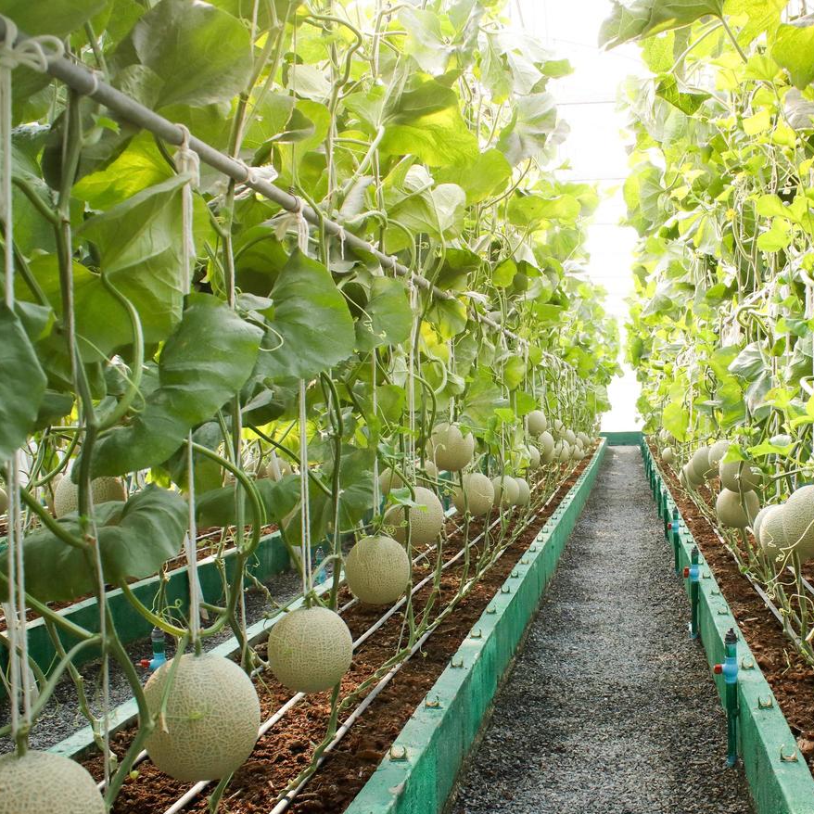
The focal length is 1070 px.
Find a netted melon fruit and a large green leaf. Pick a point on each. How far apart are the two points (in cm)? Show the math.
Netted melon fruit: pixel (201, 717), depth ≈ 118.6 cm
Large green leaf: pixel (119, 549), depth ≈ 111.1 cm
Difference in the image plane ≈ 20.2 cm
Depth difference = 118.6 - 111.1 = 7.5 cm
Distance = √(difference in the image plane² + depth difference²) = √(20.2² + 7.5²) = 21.5 cm
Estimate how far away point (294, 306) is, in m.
1.451
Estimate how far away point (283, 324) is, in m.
1.437
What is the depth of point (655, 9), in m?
1.722
